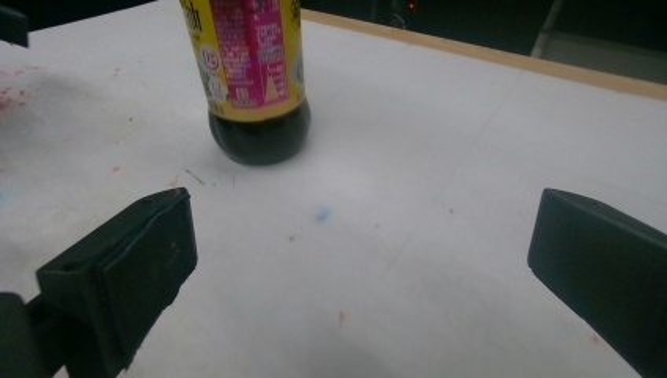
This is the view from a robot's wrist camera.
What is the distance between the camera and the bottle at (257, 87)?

18.1 centimeters

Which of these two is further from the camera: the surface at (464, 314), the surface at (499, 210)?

The surface at (499, 210)

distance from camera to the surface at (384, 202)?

19.8 centimeters

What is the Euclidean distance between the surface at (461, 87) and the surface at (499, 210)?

15.6 centimeters

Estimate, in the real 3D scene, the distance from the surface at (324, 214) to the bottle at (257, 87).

7.7 centimeters

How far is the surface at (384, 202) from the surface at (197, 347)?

11.8 centimeters

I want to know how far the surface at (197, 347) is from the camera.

13.6 centimeters

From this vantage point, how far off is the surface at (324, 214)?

19.1 centimeters

